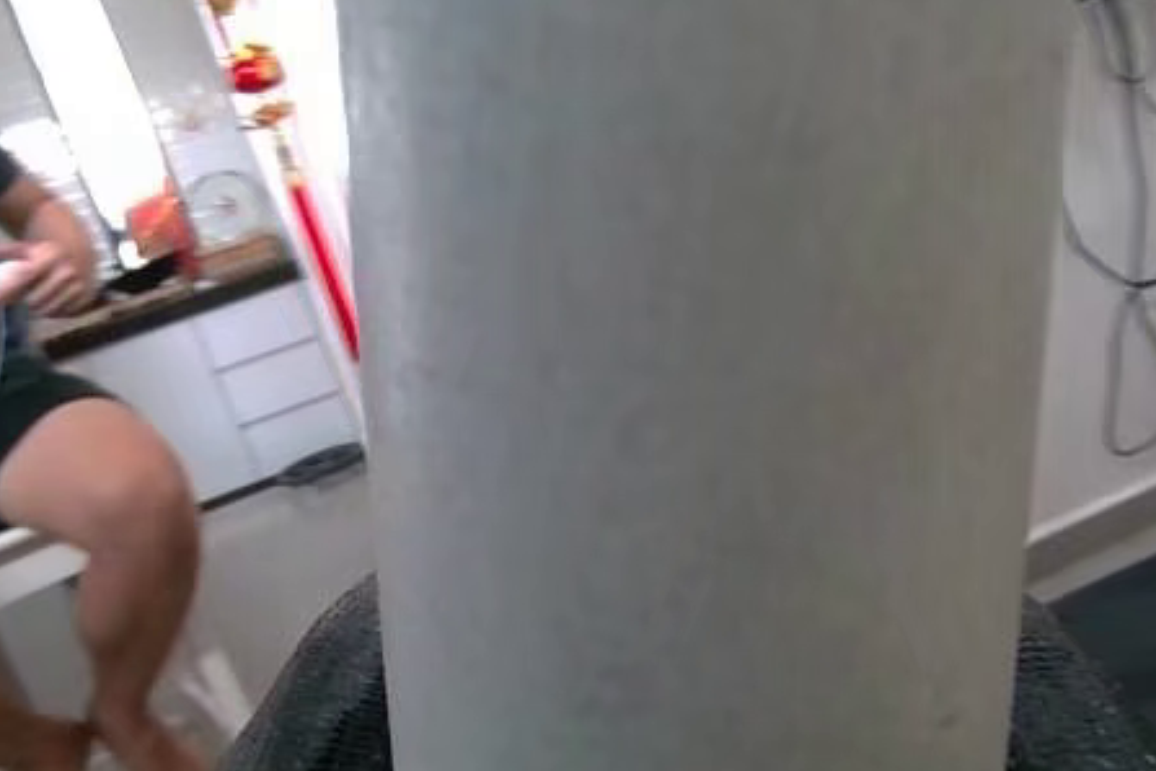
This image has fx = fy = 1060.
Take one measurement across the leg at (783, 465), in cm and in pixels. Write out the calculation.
True size ≈ 3.7 cm
Edges: (373, 465), (1033, 465)
Size in pixels = 1033 - 373 = 660 px
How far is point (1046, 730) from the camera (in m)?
0.07
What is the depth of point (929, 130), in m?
0.06
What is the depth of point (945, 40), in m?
0.06
